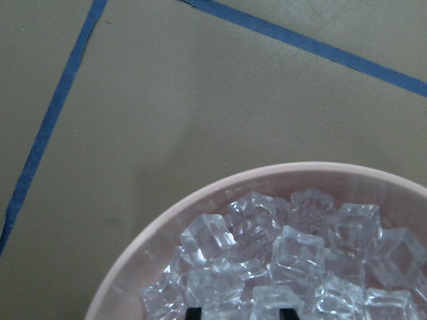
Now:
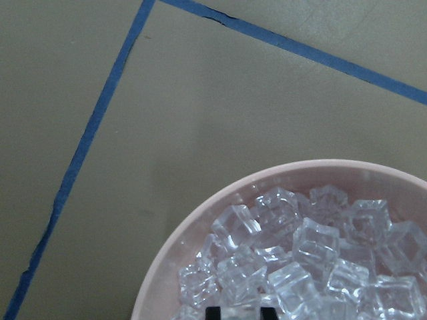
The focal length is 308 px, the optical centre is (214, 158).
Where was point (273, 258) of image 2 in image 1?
[249, 275]
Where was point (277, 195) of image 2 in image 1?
[252, 200]
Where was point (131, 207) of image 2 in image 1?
[94, 214]
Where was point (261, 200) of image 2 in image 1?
[235, 206]
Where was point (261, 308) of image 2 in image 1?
out of view
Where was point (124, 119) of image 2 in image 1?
[84, 116]
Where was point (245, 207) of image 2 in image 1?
[219, 216]
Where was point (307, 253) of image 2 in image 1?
[287, 267]
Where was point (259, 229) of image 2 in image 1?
[232, 242]
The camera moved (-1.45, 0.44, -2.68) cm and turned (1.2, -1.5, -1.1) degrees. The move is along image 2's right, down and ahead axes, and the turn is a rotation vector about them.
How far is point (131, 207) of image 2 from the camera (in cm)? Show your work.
In image 1: (94, 214)
Lens distortion: small
Without the rotation = (94, 214) rotated by (-1.2, 1.5, 1.1) degrees = (102, 218)
Shift in x = 102 - 131 = -29 px
Pixels from centre = 102 - 214 = -112 px
Depth = (focal length × move right - pixels from centre × move ahead) / shift = (308 × (-1.45) - (-112) × (-2.68)) / (-29) = (-446.6 - 300.16) / (-29) = -746.76 / (-29) = 25.8 cm
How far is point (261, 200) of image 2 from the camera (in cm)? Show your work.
In image 1: (235, 206)
Lens distortion: small
Without the rotation = (235, 206) rotated by (-1.2, 1.5, 1.1) degrees = (242, 213)
Shift in x = 242 - 261 = -19 px
Pixels from centre = 242 - 214 = 28 px
Depth = (focal length × move right - pixels from centre × move ahead) / shift = (308 × (-1.45) - 28 × (-2.68)) / (-19) = (-446.6 - (-75.04)) / (-19) = -371.56 / (-19) = 19.6 cm
